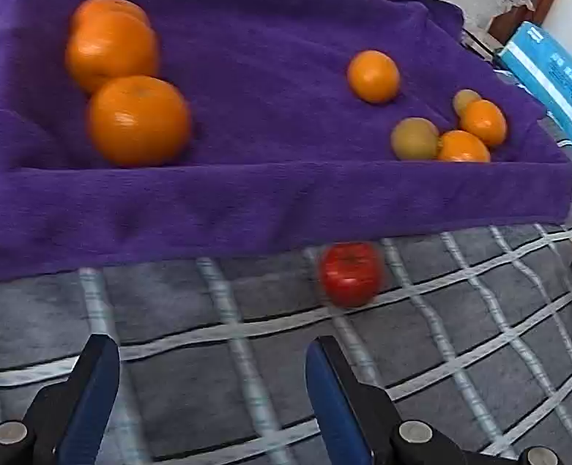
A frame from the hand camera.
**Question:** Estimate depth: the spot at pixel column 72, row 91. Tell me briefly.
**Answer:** The camera is 18.6 cm from the spot at pixel column 72, row 91.

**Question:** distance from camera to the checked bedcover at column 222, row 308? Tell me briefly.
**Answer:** That's 15.0 cm.

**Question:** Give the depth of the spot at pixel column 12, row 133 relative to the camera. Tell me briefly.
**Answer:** It's about 11.7 cm away.

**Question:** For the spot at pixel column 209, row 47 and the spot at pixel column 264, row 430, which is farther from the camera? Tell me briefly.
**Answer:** That's the spot at pixel column 209, row 47.

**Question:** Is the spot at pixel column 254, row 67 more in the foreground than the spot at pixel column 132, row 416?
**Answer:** No.

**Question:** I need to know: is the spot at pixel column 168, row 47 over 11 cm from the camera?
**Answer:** Yes.

